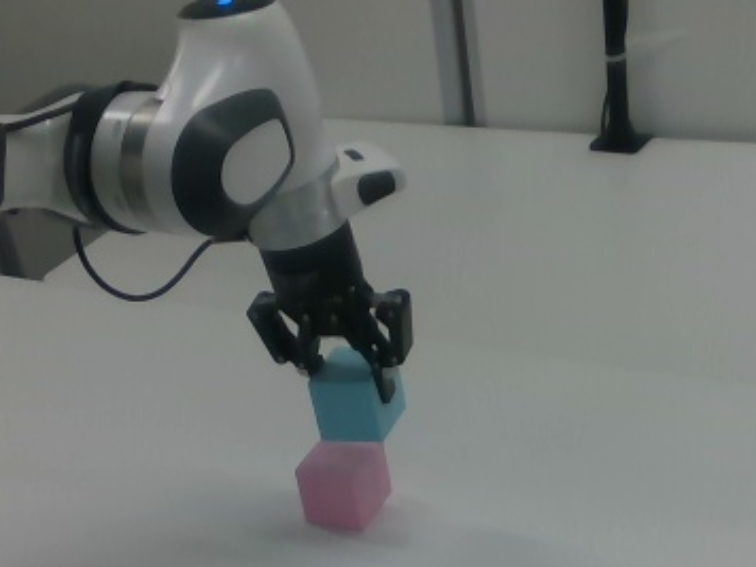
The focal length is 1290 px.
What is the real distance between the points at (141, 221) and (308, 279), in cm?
15.6
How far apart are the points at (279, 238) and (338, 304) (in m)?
0.091
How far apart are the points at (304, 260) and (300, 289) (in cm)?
2.8
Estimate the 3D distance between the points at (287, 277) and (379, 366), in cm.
11.8
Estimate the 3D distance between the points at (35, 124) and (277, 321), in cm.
28.1
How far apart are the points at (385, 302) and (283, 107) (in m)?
0.189
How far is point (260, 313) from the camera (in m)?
1.072
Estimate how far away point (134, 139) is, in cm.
85.7
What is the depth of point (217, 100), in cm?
86.3
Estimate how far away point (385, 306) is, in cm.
102.9
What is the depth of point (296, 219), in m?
0.962
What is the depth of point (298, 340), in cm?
107.3
